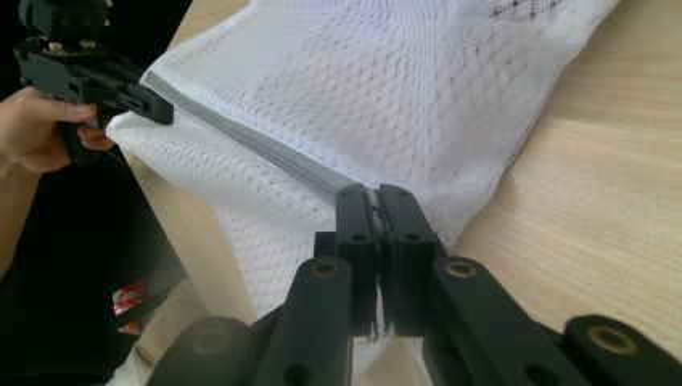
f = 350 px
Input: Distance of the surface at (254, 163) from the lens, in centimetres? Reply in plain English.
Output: The camera sees the surface at (254, 163) at a depth of 17.8 cm.
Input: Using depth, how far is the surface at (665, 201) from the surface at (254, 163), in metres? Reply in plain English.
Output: In the real scene, the surface at (665, 201) and the surface at (254, 163) are separated by 0.163 m, point to point.
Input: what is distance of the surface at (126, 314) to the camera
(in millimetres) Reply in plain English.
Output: From the lens, the surface at (126, 314) is about 1370 mm away.
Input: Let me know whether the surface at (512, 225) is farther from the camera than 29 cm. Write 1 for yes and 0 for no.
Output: 0
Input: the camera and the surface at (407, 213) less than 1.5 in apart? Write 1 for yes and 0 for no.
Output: 0
